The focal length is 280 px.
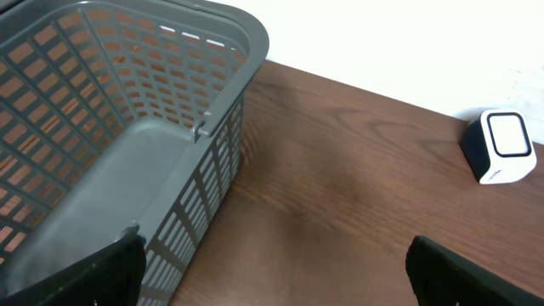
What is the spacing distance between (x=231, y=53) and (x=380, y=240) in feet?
1.230

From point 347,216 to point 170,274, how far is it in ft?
0.988

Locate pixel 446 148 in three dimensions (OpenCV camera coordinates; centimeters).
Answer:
(35.7, -1.1, 56.8)

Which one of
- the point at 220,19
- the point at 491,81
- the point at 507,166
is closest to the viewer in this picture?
the point at 220,19

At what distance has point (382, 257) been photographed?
0.448 meters

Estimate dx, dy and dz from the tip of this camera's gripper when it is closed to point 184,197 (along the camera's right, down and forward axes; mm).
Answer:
(-83, 8, 165)

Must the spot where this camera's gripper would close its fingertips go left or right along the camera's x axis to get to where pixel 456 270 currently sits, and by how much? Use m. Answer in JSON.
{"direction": "right", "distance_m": 0.049}

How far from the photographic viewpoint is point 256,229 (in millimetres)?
466

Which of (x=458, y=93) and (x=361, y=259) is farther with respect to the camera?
(x=458, y=93)

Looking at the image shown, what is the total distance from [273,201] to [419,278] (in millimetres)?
410

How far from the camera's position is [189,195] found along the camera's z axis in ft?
0.884

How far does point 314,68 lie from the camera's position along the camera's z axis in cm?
66.2

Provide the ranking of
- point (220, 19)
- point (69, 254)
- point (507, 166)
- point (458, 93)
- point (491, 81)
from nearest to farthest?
point (220, 19)
point (69, 254)
point (507, 166)
point (491, 81)
point (458, 93)

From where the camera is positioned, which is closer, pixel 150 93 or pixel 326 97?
pixel 150 93

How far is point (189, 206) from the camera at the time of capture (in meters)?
0.283

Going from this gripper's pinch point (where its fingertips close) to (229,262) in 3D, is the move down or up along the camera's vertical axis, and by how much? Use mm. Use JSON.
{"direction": "down", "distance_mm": 138}

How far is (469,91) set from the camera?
0.558 metres

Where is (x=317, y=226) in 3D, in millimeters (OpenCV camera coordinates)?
(74, 125, 472)

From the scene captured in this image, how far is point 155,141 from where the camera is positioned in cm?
53.5

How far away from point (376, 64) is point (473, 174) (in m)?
0.296

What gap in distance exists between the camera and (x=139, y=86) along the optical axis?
0.470 m

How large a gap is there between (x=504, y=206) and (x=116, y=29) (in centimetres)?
71.2

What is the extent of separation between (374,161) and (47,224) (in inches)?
22.70

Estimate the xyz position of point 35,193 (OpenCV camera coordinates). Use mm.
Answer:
(-348, 58, 397)

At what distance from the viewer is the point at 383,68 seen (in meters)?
0.594

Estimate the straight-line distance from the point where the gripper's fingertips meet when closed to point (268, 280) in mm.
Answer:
367
